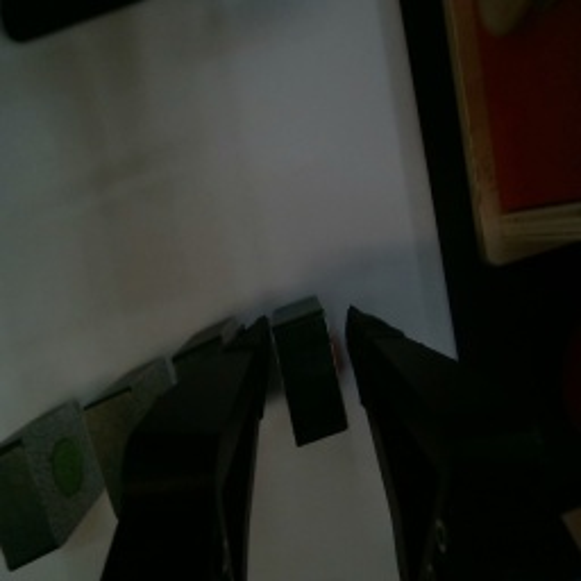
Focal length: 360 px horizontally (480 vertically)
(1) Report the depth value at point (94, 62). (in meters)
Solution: 0.155m
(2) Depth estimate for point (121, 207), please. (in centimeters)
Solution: 16.2cm
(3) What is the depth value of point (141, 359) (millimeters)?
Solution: 168mm
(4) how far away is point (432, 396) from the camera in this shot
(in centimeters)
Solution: 8.2cm
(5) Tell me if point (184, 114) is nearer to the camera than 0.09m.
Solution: no
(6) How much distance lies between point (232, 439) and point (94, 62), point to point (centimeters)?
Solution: 14.4cm
